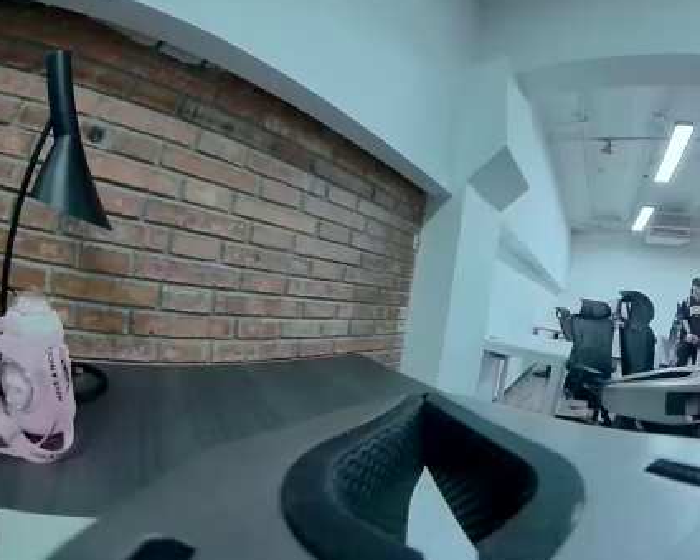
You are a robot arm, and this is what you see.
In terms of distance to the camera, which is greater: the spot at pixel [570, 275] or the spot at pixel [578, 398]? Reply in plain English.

The spot at pixel [570, 275] lies farther out.

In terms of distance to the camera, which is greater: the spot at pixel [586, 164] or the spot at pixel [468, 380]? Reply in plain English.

The spot at pixel [586, 164] lies farther out.

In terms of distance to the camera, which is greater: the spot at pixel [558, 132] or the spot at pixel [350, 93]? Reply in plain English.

The spot at pixel [558, 132] lies farther out.

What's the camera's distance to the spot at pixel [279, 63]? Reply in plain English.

I'd estimate 0.46 m.

